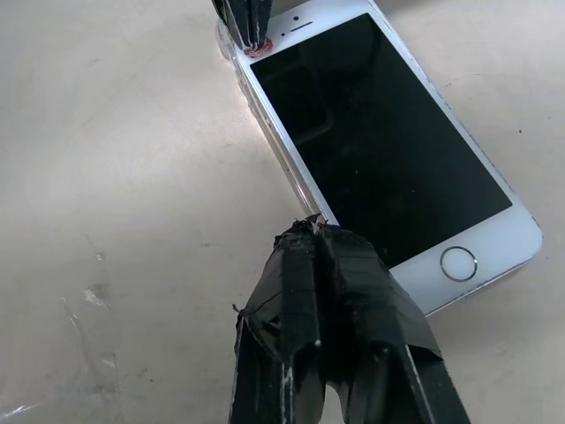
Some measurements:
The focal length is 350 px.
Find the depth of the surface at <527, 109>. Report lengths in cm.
about 12 centimetres
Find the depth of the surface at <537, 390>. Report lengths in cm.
about 10 centimetres
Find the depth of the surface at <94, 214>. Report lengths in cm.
about 12 centimetres
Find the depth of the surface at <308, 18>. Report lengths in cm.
about 13 centimetres
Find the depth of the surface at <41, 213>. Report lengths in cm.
about 12 centimetres
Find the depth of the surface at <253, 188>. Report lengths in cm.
about 12 centimetres
